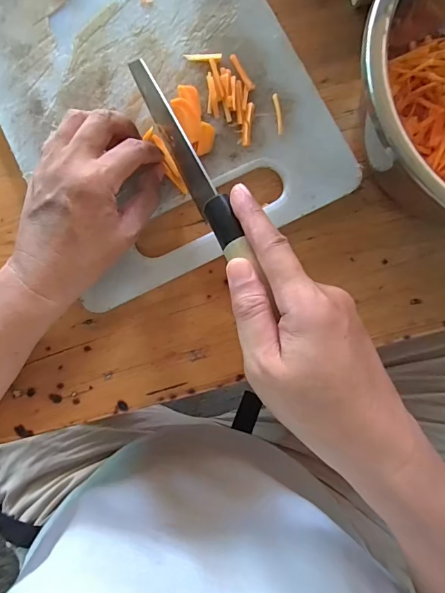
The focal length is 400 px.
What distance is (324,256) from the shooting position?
348 millimetres

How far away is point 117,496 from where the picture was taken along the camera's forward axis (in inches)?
13.09

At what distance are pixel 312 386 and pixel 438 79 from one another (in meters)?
0.278

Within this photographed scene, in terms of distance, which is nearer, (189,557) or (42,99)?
(189,557)

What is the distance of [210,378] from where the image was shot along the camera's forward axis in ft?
1.075

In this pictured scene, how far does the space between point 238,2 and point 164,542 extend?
43.6cm

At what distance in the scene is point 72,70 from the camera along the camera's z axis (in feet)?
1.047

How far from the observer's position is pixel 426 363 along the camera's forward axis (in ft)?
1.575

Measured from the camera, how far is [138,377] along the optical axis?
12.68 inches

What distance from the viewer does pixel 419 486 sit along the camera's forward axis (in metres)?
0.231

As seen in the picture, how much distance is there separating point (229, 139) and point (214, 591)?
0.323 metres

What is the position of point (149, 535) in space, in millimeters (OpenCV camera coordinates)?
(-56, 174, 296)

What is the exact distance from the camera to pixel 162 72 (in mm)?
328

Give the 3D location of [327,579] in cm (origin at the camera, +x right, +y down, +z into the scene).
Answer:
(6.3, 18.0, 27.9)

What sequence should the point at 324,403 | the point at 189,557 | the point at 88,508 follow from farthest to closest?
the point at 88,508, the point at 189,557, the point at 324,403

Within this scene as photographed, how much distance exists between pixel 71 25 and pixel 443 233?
35.8cm

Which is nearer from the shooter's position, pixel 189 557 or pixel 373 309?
pixel 189 557

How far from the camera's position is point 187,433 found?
0.412 m

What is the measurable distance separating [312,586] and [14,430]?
0.237m

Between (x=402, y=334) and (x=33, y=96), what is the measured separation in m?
0.364

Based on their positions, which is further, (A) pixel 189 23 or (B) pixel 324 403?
(A) pixel 189 23

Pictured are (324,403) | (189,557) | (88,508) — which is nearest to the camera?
(324,403)

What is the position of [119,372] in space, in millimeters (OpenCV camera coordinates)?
(-86, 61, 321)
